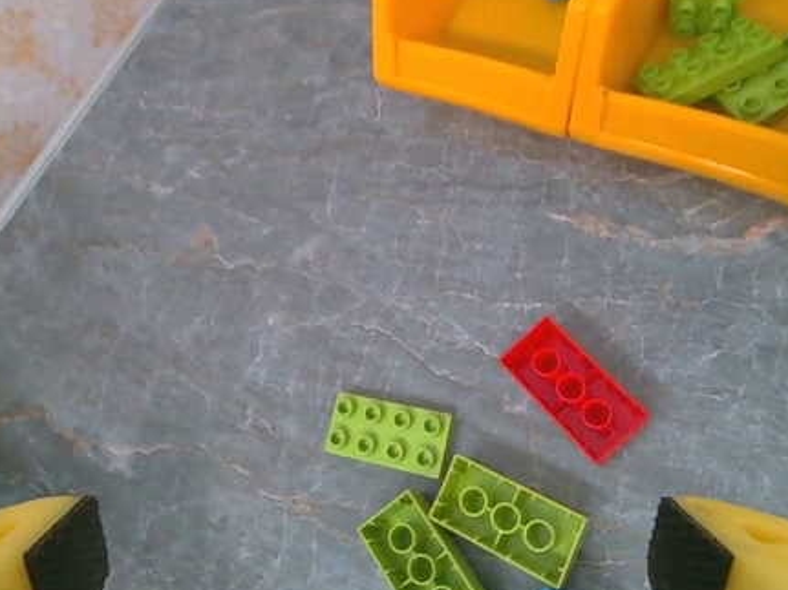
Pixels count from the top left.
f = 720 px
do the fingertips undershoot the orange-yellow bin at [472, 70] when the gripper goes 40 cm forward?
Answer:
no
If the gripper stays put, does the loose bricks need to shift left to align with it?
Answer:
yes
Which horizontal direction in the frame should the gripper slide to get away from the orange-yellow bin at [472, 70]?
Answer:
left
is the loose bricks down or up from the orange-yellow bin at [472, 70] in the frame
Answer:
down
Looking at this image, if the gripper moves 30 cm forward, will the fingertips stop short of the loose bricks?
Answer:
no
